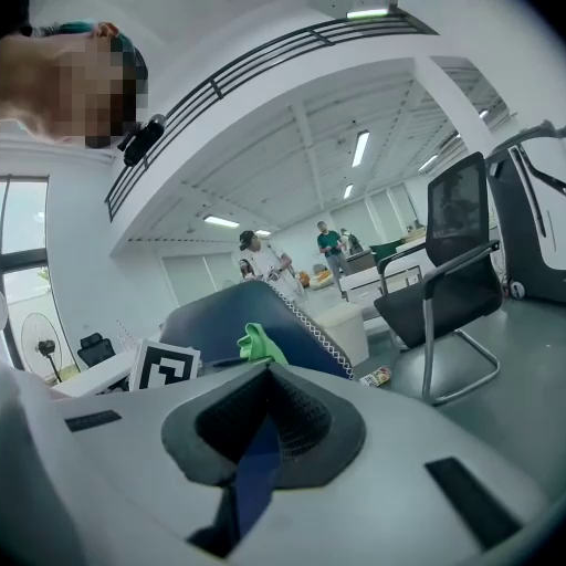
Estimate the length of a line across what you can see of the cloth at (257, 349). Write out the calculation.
Real span ≈ 4.6 cm
Edge pixels: (247, 358), (270, 340)
Span in pixels = √((270 − 247)² + (358 − 340)²) = 29 px
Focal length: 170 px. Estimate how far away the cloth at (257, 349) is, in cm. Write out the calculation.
Distance from the camera = focal length × real span / span in pixels = 170 × 4.6 / 29 = 27.0 cm
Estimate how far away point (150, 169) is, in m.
1.771
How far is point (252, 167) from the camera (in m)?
2.545
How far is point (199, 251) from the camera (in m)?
4.992
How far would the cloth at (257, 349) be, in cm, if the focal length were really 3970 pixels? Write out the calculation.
Distance from the camera = focal length × real span / span in pixels = 3970 × 4.6 / 29 = 629.7 cm
